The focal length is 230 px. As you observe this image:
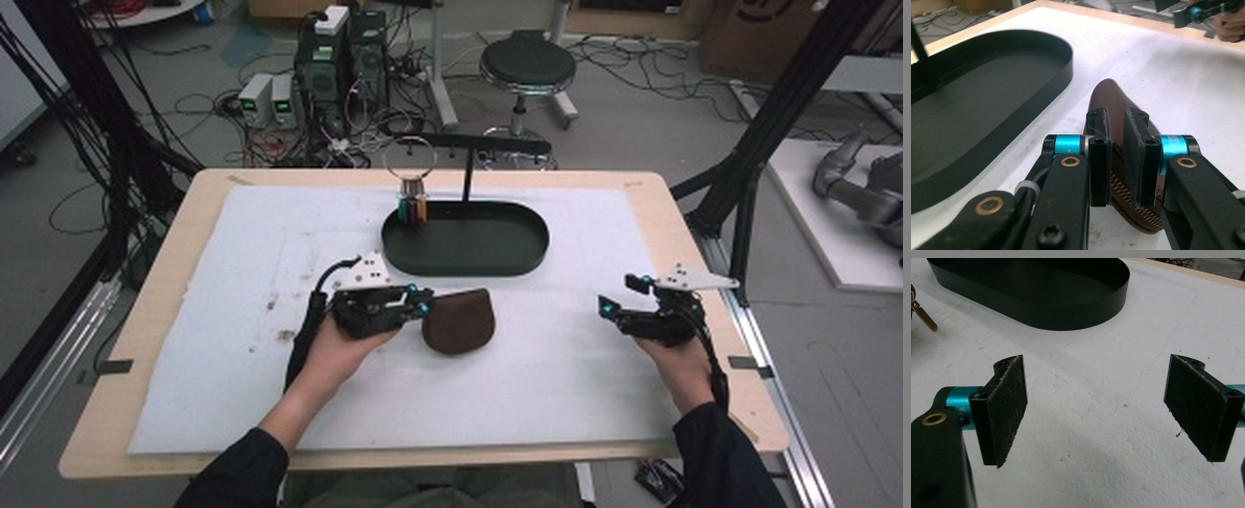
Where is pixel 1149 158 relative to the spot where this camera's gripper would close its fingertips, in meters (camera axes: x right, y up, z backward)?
(0.007, -0.005, 0.034)

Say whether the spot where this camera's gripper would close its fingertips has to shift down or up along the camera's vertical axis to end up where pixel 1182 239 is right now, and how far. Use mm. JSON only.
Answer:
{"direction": "down", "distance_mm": 27}

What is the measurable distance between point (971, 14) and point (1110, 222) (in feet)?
8.47

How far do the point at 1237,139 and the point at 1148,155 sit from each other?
209 mm

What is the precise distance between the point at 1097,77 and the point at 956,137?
18.4 centimetres

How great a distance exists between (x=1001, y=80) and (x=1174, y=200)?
28.1 cm

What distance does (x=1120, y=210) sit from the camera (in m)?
0.14

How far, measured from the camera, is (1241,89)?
294 mm

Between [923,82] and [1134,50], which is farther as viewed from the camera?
[1134,50]

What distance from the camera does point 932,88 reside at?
0.29m

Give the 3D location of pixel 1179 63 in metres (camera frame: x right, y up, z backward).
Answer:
(0.161, 0.098, -0.345)

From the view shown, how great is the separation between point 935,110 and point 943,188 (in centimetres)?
11.8

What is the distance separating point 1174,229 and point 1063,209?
0.128 ft

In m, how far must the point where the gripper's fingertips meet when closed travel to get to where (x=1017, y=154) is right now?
0.13

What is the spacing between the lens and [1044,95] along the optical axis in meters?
0.25

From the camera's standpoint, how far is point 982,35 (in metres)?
0.34

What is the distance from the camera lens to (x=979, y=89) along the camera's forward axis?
0.29 m

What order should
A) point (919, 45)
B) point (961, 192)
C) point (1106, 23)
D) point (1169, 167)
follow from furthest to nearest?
point (1106, 23)
point (919, 45)
point (961, 192)
point (1169, 167)

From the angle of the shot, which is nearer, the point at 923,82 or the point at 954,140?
the point at 954,140

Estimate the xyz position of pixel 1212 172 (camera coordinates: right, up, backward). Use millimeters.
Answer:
(40, -14, -64)

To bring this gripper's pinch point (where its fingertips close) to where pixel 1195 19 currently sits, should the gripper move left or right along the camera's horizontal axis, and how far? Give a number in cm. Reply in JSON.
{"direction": "right", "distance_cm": 12.8}

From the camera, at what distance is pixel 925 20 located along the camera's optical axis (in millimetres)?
2139

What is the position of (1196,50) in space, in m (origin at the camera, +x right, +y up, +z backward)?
(0.207, 0.130, -0.378)

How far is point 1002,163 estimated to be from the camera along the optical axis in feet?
0.68

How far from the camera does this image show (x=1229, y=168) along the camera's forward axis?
0.20 metres

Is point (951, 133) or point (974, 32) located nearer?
point (951, 133)

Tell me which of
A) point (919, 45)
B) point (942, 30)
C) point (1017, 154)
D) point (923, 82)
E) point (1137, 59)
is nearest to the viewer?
point (1017, 154)
